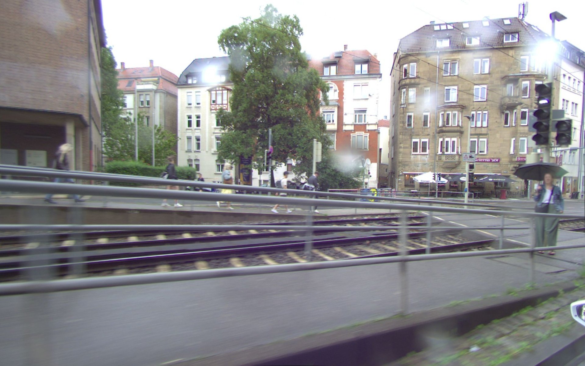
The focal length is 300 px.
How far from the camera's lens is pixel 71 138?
14.9 metres

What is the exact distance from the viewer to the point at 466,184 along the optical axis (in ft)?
134

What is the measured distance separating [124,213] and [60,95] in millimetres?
14365

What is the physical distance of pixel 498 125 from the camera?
39.5m

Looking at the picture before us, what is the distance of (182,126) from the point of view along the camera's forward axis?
162 ft

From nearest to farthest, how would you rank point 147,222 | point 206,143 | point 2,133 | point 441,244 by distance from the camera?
point 441,244 < point 147,222 < point 2,133 < point 206,143

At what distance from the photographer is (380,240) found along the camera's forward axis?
8155 millimetres

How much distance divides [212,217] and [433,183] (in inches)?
1515

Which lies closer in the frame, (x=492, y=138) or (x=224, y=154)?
(x=224, y=154)

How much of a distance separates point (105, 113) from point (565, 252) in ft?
141

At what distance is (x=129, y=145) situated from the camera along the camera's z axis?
90.0ft

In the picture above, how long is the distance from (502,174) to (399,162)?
39.8 feet

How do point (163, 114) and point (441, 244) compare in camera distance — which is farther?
point (163, 114)

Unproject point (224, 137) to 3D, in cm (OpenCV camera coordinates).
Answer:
(-526, -345, 2258)

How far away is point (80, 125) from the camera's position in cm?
1841

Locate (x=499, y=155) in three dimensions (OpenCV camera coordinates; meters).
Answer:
(27.07, -3.80, 39.57)

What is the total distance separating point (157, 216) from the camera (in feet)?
29.8

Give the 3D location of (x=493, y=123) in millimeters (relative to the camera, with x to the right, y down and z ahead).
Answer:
(26204, -7827, 39639)

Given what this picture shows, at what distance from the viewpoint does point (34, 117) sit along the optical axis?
1522 centimetres

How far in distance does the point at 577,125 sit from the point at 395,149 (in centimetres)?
2946

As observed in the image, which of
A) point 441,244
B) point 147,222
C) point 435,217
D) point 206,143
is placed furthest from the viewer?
point 206,143

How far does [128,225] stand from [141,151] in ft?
68.6

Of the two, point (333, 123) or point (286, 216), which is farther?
point (333, 123)
